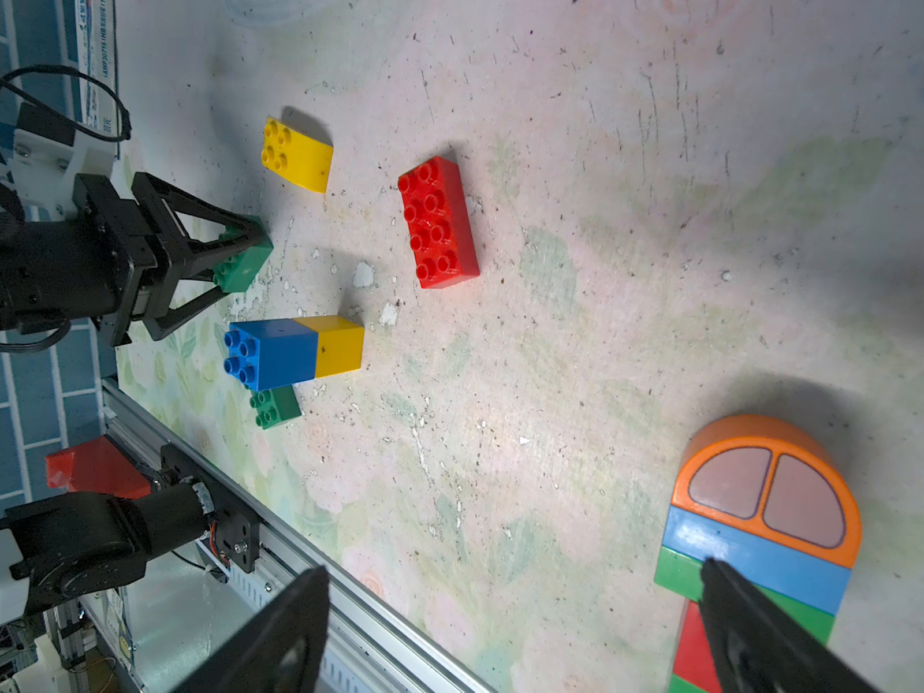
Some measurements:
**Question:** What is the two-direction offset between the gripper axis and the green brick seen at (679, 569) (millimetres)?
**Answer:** 76 millimetres to the right, 66 millimetres down

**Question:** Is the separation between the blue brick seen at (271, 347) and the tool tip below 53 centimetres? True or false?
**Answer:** True

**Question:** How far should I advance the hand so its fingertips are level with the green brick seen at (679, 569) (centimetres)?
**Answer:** 5.3 centimetres

